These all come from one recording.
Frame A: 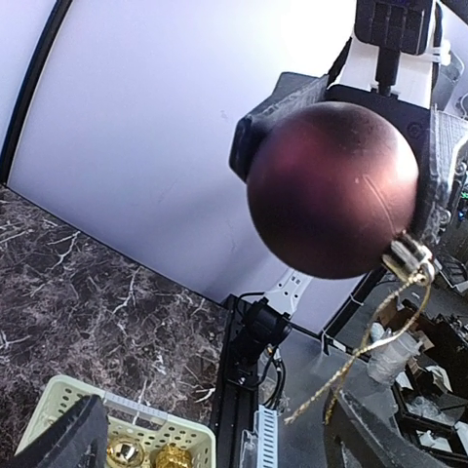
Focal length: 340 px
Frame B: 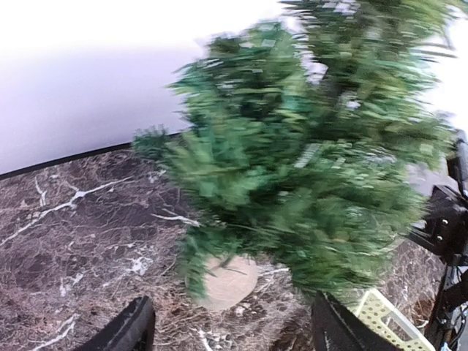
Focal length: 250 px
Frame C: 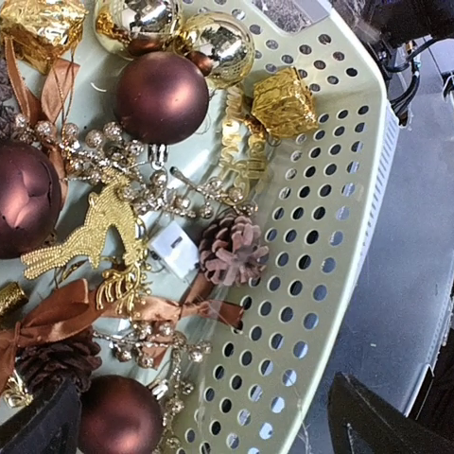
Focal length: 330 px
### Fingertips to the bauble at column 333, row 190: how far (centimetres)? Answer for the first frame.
7.3

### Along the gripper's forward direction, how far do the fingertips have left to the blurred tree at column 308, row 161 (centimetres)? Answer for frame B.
6.0

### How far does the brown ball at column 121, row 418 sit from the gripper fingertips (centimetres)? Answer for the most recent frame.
5.6

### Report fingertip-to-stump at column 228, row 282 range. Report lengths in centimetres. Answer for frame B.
24.9

